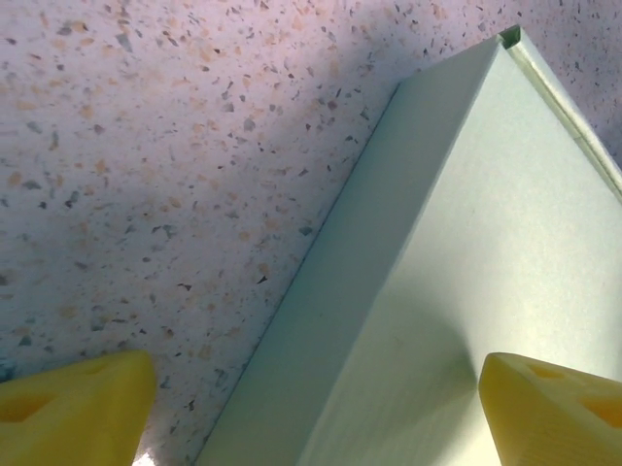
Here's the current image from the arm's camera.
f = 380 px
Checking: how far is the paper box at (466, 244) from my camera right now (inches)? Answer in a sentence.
Relative to the camera, the paper box at (466, 244) sits at a depth of 3.7 in.
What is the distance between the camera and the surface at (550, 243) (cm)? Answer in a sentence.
The depth of the surface at (550, 243) is 11.2 cm.
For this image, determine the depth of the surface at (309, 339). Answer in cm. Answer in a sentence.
Measured from the camera, the surface at (309, 339) is 9.3 cm away.
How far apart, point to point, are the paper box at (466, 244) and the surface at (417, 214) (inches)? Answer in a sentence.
distance from the paper box at (466, 244) to the surface at (417, 214) is roughly 0.7 in
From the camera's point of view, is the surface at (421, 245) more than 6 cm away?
Yes.
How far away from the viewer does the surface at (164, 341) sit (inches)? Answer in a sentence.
The surface at (164, 341) sits 3.8 in from the camera.
